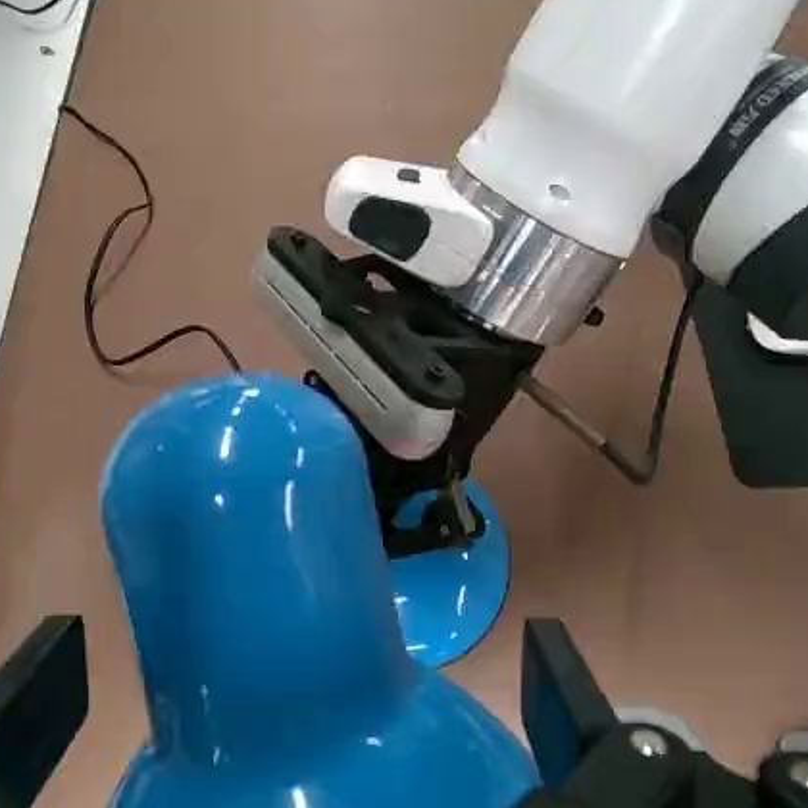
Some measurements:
Find the gripper displacement, left-right and up-down in the camera view, that aligns it with the lampshade at <279, 628>.
Move 0.4 cm to the left and 0.8 cm up to align with the lampshade at <279, 628>.
